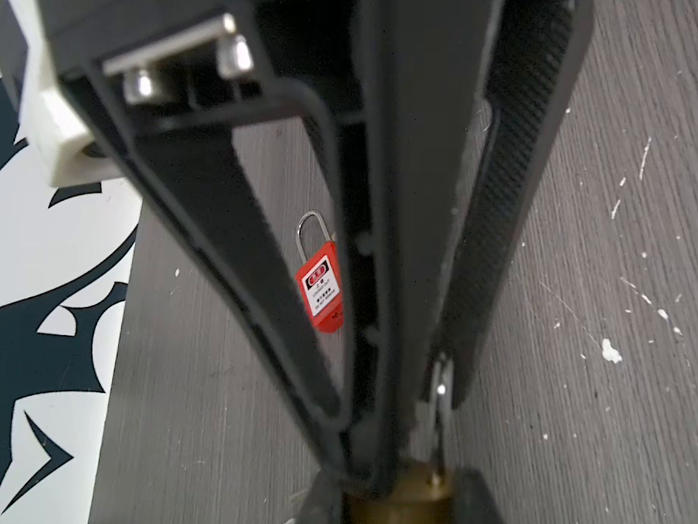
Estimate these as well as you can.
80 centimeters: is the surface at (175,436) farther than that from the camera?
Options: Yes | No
No
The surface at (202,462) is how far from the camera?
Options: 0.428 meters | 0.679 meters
0.428 meters
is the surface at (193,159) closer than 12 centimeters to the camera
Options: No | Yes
Yes
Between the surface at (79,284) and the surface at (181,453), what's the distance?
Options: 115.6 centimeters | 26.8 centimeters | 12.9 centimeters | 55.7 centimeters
26.8 centimeters
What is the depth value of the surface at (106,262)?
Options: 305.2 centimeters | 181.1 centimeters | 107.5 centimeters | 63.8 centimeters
63.8 centimeters
